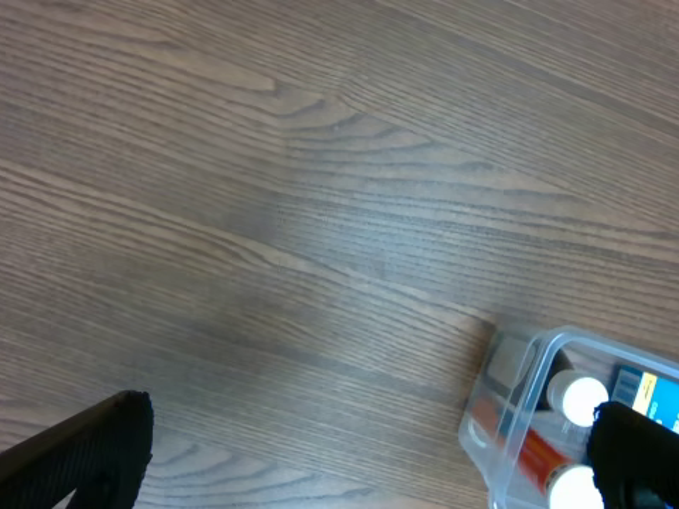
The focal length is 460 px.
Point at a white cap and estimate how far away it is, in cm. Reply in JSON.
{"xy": [576, 390], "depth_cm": 27.1}
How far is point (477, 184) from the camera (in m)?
0.379
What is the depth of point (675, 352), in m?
0.412
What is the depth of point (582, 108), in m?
0.393
